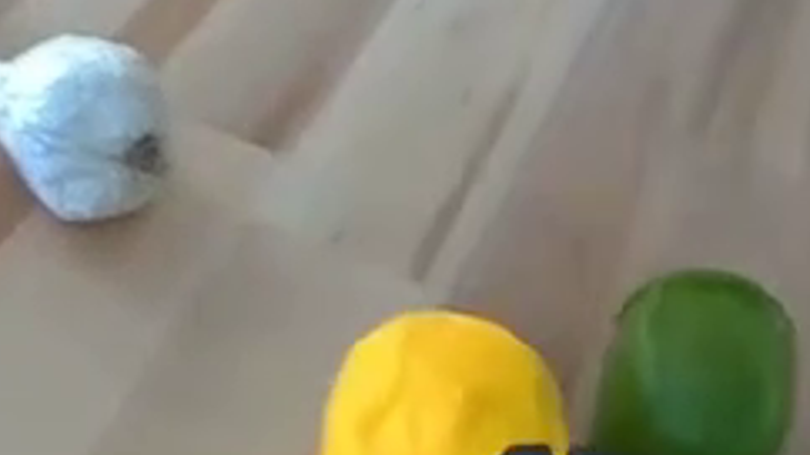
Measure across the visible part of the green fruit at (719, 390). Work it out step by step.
Real span: about 4.0 cm
Opposite edges: (603, 359), (790, 410)
Apparent span = sqrt((790 - 603)^2 + (410 - 359)^2) = 194 px
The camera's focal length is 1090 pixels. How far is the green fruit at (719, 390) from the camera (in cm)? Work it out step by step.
Depth = focal length * real span / apparent span = 1090 * 4.0 / 194 = 22.5 cm
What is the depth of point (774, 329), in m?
0.231
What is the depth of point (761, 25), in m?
0.377
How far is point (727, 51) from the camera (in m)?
0.361
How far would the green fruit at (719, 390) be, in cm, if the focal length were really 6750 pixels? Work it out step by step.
Depth = focal length * real span / apparent span = 6750 * 4.0 / 194 = 139.2 cm
